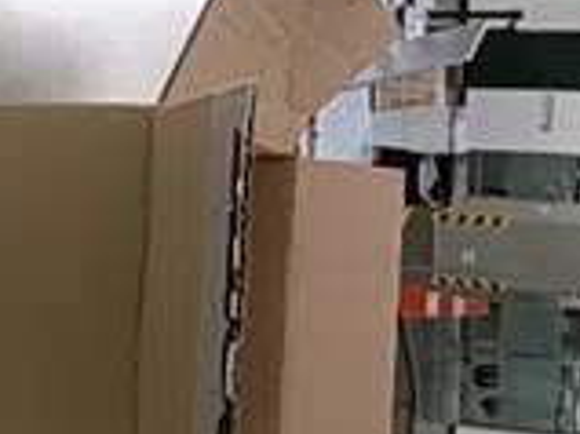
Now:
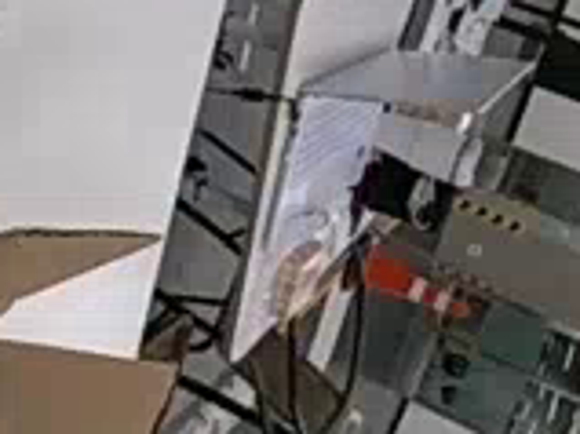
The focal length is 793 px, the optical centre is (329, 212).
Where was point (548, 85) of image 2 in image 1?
[479, 84]
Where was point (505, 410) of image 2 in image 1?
[548, 403]
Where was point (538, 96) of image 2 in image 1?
[473, 97]
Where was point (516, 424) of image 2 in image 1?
[564, 412]
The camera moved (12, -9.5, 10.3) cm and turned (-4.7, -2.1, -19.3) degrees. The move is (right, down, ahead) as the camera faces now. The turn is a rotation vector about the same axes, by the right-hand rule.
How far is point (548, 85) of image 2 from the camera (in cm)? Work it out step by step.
Same point in image 1: (479, 84)
Lens distortion: small
Without the rotation = (479, 84) rotated by (4.7, 2.1, 19.3) degrees = (557, 80)
Shift in x = 557 − 548 = 9 px, too small to triangulate
Depth ≈ 982.5 cm
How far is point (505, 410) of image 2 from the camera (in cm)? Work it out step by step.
Same point in image 1: (548, 403)
Lens distortion: small
Without the rotation = (548, 403) rotated by (4.7, 2.1, 19.3) degrees = (510, 403)
Shift in y = 403 − 410 = -7 px, too small to triangulate
Depth ≈ 1048.3 cm
